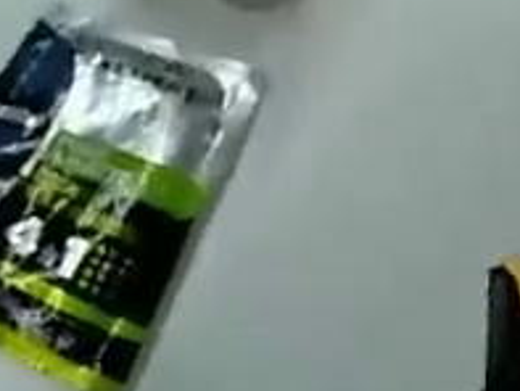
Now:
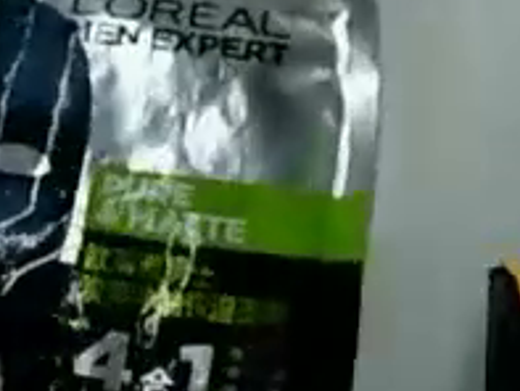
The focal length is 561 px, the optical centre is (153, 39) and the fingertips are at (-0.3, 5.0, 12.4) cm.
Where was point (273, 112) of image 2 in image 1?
[175, 126]
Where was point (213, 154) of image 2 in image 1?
[132, 141]
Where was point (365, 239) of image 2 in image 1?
[210, 210]
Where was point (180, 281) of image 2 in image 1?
[89, 204]
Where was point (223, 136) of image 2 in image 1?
[141, 132]
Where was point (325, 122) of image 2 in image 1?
[205, 139]
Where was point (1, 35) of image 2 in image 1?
[29, 48]
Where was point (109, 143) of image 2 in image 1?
[72, 120]
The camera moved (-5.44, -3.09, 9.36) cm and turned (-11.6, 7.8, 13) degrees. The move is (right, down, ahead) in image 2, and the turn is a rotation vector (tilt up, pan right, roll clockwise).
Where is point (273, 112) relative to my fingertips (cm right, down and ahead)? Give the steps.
In image 1: (175, 126)
Lens distortion: small
Without the rotation = (175, 126) rotated by (11.6, -7.8, -13) degrees = (105, 14)
Parallax in x = 105 − 273 = -168 px
Pixels from centre = 105 − 153 = -48 px
Depth = (focal length × move right − pixels from centre × move ahead) ÷ parallax = (561 × (-5.44) − (-48) × 9.36) ÷ (-168) = (-3051.84 − (-449.28)) ÷ (-168) = -2602.56 ÷ (-168) = 15.5 cm
Right of the camera = (x − centre x) × depth ÷ focal length = (273 − 153) × 15.5 ÷ 561 = 3.3 cm
Down from the camera = (y − centre y) × depth ÷ focal length = (112 − 39) × 15.5 ÷ 561 = 2.0 cm
From the fingertips = (right, down, depth) − fingertips = (3.3, 2.0, 15.5) − (-0.3, 5.0, 12.4) = (3.6, -3.0, 3.1) cm
Is that point where the fingertips would close? no
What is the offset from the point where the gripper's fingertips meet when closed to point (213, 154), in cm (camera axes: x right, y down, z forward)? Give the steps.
In image 1: (132, 141)
Lens distortion: small
Without the rotation = (132, 141) rotated by (11.6, -7.8, -13) degrees = (67, 38)
Parallax in x = 67 − 213 = -146 px
Pixels from centre = 67 − 153 = -86 px
Depth = (focal length × move right − pixels from centre × move ahead) ÷ parallax = (561 × (-5.44) − (-86) × 9.36) ÷ (-146) = (-3051.84 − (-804.96)) ÷ (-146) = -2246.88 ÷ (-146) = 15.4 cm
Right of the camera = (x − centre x) × depth ÷ focal length = (213 − 153) × 15.4 ÷ 561 = 1.6 cm
Down from the camera = (y − centre y) × depth ÷ focal length = (154 − 39) × 15.4 ÷ 561 = 3.2 cm
From the fingertips = (right, down, depth) − fingertips = (1.6, 3.2, 15.4) − (-0.3, 5.0, 12.4) = (1.9, -1.8, 3.0) cm
Is that point where the fingertips would close? no
